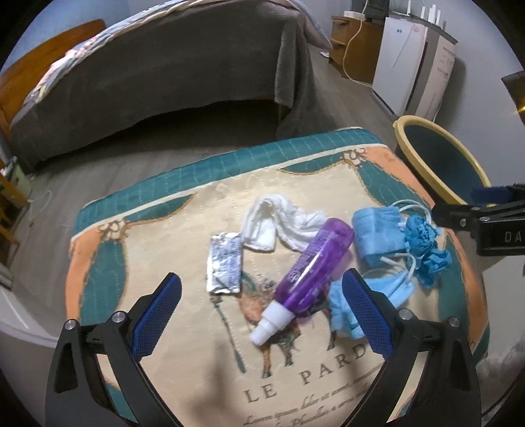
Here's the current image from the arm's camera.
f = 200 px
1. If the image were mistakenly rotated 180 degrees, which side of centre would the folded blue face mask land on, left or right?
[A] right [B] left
B
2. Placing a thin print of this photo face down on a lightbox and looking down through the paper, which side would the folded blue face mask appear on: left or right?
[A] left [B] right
A
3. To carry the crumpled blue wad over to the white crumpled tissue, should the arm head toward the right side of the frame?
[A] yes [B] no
B
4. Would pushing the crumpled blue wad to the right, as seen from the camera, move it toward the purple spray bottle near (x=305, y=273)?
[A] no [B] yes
A
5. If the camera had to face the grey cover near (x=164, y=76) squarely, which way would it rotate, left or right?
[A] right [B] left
B
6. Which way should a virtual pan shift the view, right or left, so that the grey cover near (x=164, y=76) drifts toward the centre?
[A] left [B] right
A
